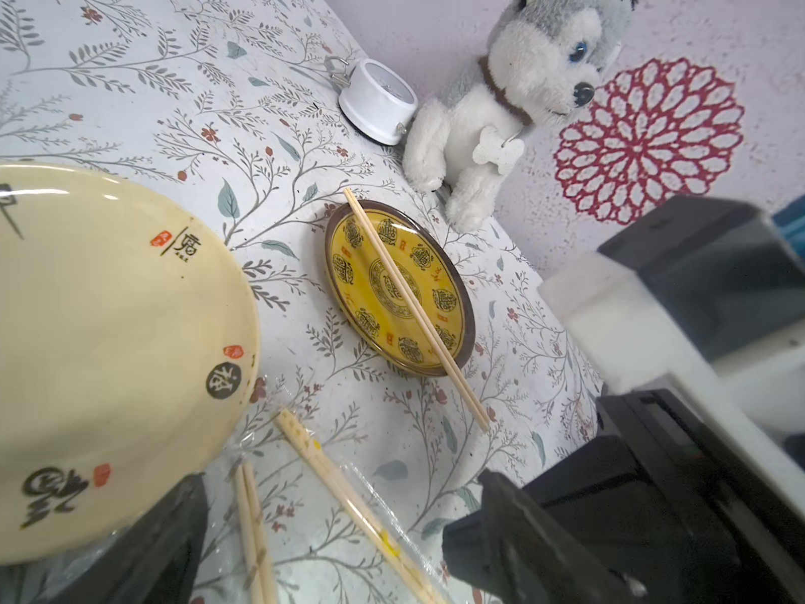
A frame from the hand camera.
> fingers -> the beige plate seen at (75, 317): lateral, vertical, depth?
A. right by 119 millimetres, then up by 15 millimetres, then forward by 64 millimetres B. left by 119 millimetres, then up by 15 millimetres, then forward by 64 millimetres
B. left by 119 millimetres, then up by 15 millimetres, then forward by 64 millimetres
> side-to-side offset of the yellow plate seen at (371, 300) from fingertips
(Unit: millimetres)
right by 14 millimetres
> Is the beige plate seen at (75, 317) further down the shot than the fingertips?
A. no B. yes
A. no
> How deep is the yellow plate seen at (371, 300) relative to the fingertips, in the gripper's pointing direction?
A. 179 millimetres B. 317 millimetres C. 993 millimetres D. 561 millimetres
A. 179 millimetres
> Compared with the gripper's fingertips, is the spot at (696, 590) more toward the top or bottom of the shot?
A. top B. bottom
B. bottom
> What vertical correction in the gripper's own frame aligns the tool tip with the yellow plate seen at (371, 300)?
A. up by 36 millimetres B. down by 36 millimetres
B. down by 36 millimetres
